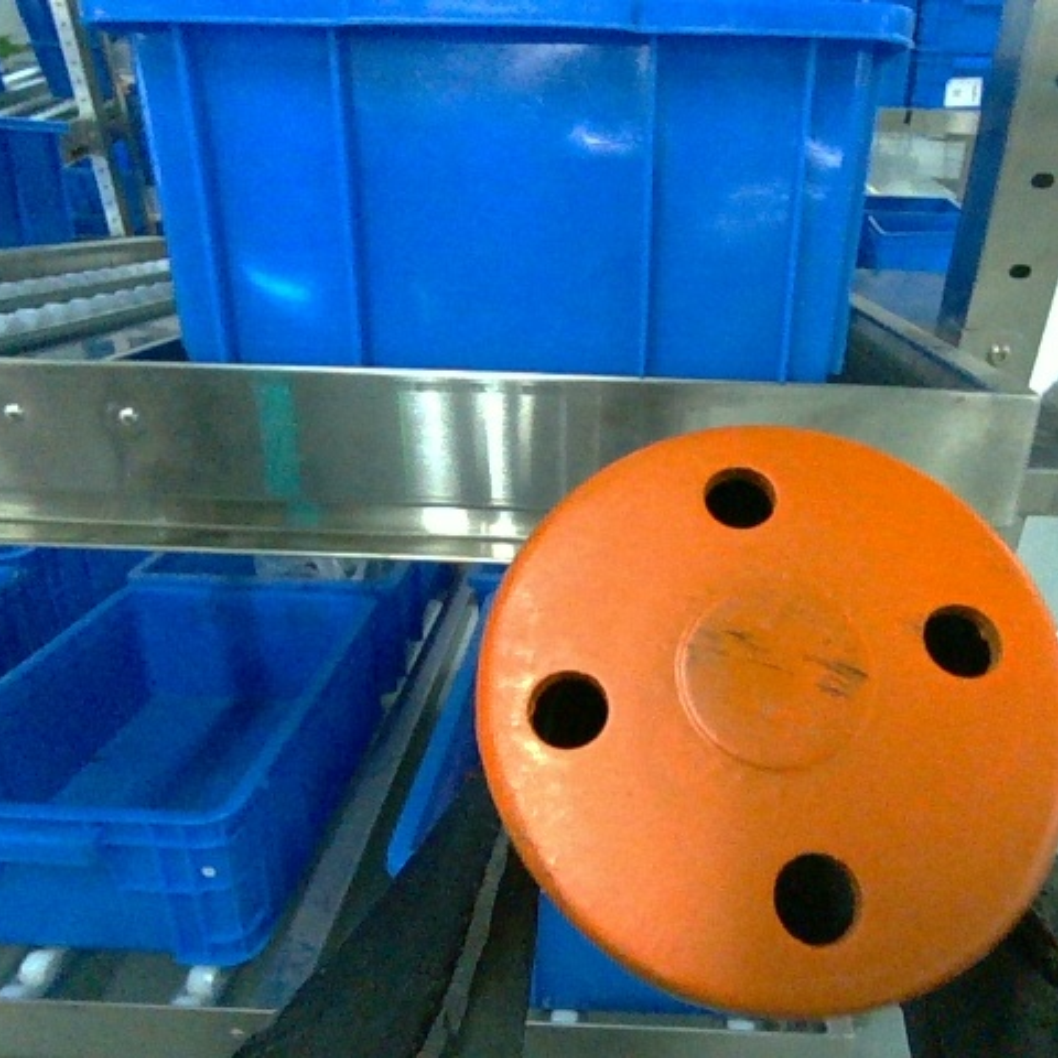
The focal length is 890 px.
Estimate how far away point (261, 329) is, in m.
0.415
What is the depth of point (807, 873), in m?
0.066
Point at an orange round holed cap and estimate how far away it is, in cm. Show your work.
Location: (779, 695)
Opposite edges: (778, 428), (778, 1015)
Size in pixels = 1015 - 428 = 587 px
Physical size ≈ 4.5 cm
Distance from the camera = focal length · physical size / size in pixels = 890 · 4.5 / 587 = 6.8 cm
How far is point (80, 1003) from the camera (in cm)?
71.1
